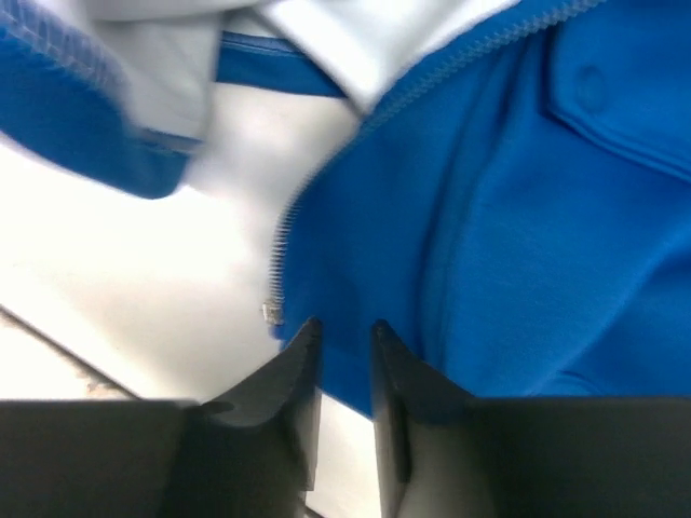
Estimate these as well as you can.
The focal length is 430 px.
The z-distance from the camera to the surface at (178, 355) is 22 centimetres.
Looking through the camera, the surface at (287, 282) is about 19 centimetres away.
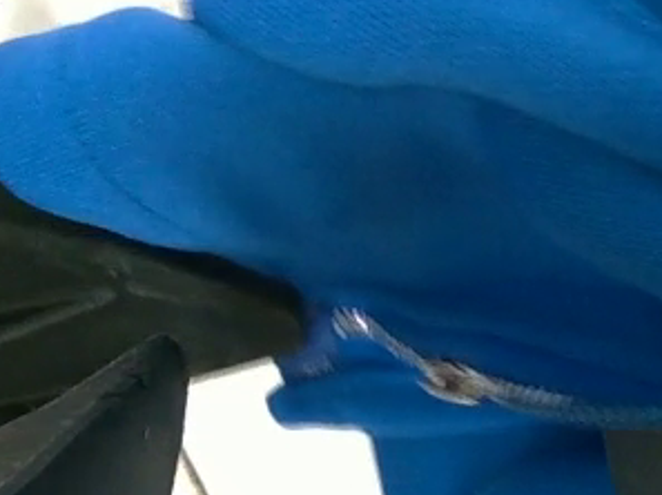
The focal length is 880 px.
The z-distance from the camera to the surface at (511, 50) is 9 centimetres.
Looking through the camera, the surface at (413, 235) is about 11 centimetres away.
